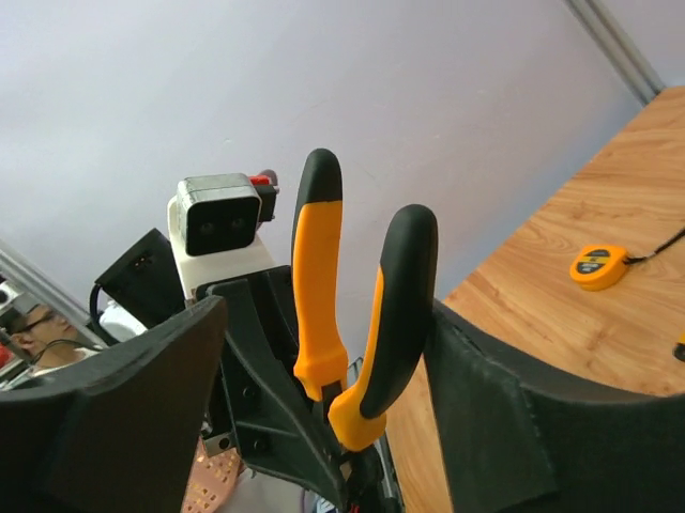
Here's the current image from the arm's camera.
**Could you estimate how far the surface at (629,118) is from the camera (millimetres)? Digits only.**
755

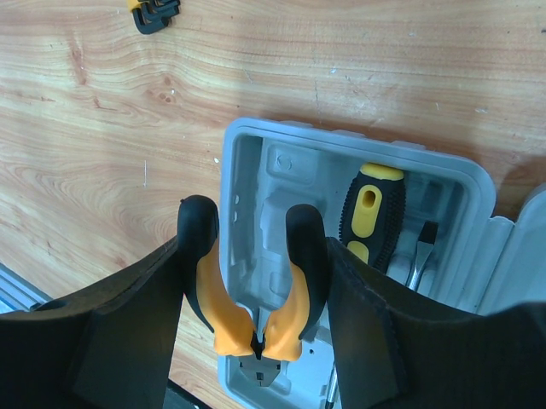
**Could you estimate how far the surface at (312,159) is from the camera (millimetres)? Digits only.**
166

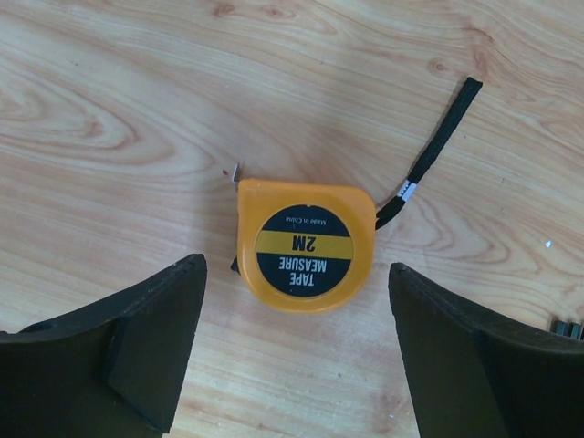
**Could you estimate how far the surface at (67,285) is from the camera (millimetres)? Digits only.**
173

